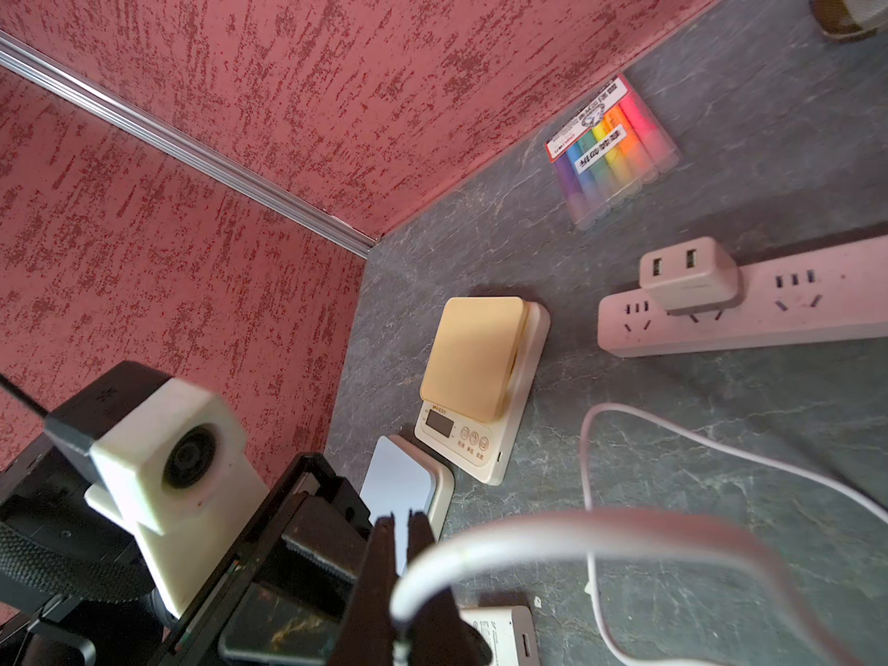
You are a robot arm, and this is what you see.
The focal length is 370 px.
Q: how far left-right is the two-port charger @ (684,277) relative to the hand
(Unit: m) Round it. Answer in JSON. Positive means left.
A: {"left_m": -0.17}
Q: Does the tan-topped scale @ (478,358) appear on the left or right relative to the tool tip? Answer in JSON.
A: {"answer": "right"}
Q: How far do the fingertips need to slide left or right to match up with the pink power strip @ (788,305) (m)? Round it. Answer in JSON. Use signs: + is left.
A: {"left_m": -0.23}
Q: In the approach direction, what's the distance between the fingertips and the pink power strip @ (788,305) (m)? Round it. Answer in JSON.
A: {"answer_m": 0.14}
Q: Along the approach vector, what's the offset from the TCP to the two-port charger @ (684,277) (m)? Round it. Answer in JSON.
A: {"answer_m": 0.15}
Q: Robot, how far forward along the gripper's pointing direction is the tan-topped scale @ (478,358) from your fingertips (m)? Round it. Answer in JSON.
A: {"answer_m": 0.28}
